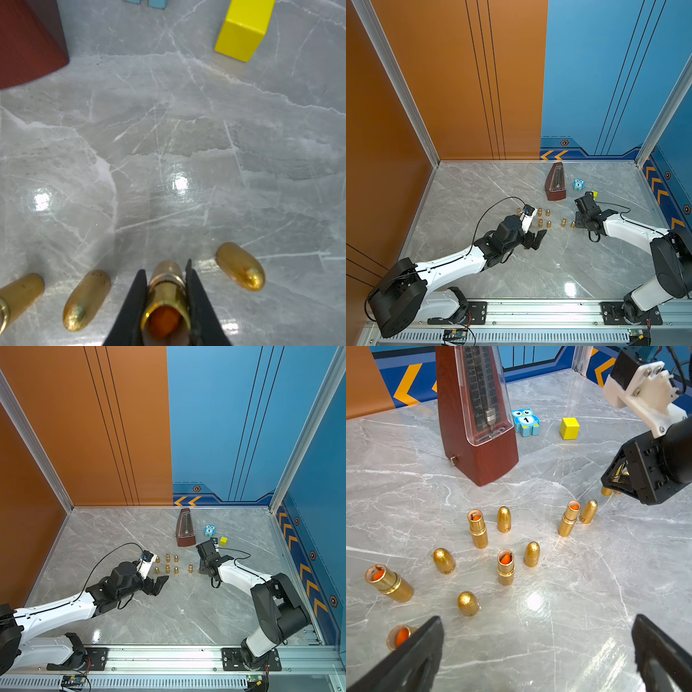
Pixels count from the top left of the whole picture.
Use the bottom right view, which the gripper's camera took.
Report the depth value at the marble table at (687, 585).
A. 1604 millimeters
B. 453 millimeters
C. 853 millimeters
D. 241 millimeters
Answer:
D. 241 millimeters
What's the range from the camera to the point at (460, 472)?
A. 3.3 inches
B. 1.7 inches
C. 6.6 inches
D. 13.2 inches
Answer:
D. 13.2 inches
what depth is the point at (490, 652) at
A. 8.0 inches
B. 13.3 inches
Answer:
A. 8.0 inches
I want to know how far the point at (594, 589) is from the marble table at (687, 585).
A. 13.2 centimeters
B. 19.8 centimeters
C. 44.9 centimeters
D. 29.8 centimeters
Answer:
A. 13.2 centimeters
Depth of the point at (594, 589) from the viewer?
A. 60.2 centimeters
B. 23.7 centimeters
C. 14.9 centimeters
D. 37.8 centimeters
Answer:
B. 23.7 centimeters
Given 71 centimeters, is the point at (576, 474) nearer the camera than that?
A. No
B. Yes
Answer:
B. Yes
